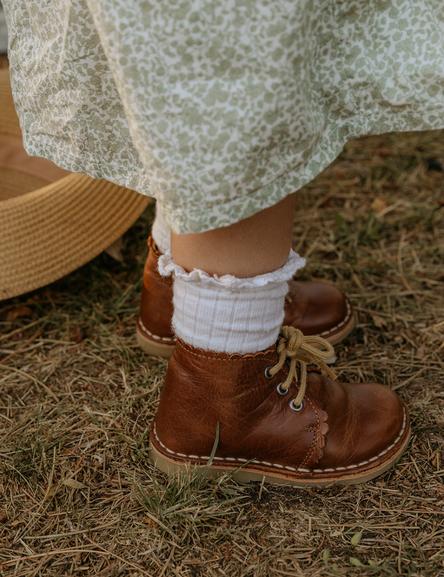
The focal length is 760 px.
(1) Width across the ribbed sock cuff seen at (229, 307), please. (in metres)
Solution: 0.066
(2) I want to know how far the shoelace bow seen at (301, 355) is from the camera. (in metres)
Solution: 0.513
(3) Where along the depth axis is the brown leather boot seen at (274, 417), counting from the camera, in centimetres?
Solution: 49.3
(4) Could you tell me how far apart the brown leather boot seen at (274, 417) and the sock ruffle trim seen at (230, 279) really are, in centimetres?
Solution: 10.8
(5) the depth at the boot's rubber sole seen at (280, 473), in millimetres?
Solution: 501
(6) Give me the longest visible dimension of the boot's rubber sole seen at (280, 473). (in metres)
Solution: 0.163
